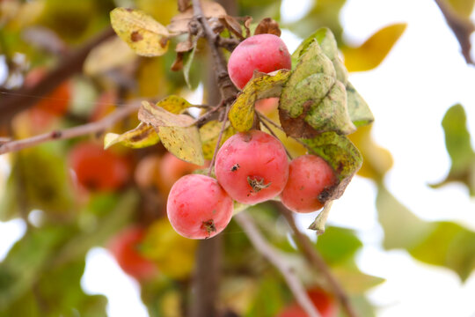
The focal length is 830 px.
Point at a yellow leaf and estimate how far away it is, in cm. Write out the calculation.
Position in the image: (174, 132)
Edge pixels: (142, 102), (203, 159)
Span in the image = √((203 − 142)² + (159 − 102)²) = 83 px
True span ≈ 3.1 cm
Distance = focal length × true span / span in the image = 830 × 3.1 / 83 = 31.0 cm
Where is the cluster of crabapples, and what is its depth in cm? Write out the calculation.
Position in the image: (248, 162)
Edge pixels: (211, 236), (287, 49)
Span in the image = √((287 − 211)² + (236 − 49)²) = 202 px
True span ≈ 7.3 cm
Distance = focal length × true span / span in the image = 830 × 7.3 / 202 = 30.0 cm
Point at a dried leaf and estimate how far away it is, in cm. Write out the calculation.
Position in the image: (314, 96)
Edge pixels: (310, 40), (317, 133)
Span in the image = √((317 − 310)² + (133 − 40)²) = 93 px
True span ≈ 3.3 cm
Distance = focal length × true span / span in the image = 830 × 3.3 / 93 = 29.5 cm
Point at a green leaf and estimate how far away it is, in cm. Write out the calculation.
Position in the image: (341, 74)
Edge pixels: (312, 34), (369, 122)
Span in the image = √((369 − 312)² + (122 − 34)²) = 105 px
True span ≈ 4.1 cm
Distance = focal length × true span / span in the image = 830 × 4.1 / 105 = 32.4 cm
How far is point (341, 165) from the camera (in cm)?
31.3
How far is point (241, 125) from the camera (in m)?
0.308
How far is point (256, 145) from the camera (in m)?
0.300
